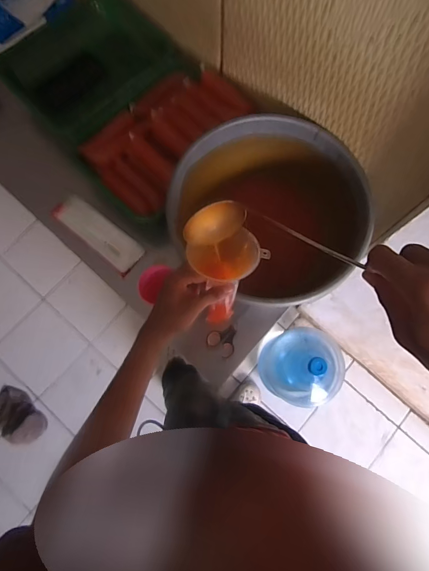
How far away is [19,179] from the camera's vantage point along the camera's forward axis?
1070 millimetres

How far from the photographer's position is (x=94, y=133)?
0.788 meters

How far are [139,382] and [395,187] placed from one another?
59.9 cm

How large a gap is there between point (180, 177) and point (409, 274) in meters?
0.531

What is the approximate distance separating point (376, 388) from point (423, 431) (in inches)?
9.33

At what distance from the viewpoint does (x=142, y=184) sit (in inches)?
31.24

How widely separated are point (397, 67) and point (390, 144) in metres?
0.142

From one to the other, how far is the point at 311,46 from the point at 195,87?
293 millimetres

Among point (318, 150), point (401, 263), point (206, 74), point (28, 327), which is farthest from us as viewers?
point (28, 327)

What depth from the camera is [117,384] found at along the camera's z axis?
49.6cm

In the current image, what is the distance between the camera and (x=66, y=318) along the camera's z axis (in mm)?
1577

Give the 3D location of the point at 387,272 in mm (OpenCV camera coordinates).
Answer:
(133, -10, 269)

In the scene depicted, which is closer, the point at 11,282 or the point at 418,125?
the point at 418,125

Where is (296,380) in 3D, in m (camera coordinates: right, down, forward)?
(0.311, 0.361, 1.339)

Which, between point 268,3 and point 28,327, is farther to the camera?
point 28,327

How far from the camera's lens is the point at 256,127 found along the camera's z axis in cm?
70.9

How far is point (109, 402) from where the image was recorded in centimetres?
49.2

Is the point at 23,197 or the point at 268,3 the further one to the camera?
the point at 23,197

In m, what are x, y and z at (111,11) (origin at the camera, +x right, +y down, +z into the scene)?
(-0.280, -0.751, 0.977)

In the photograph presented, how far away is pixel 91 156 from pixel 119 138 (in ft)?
0.236

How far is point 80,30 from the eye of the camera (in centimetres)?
95.2

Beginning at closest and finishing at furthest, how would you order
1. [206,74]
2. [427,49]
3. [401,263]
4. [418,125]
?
[401,263], [427,49], [418,125], [206,74]

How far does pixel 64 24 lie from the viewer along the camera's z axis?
0.943m
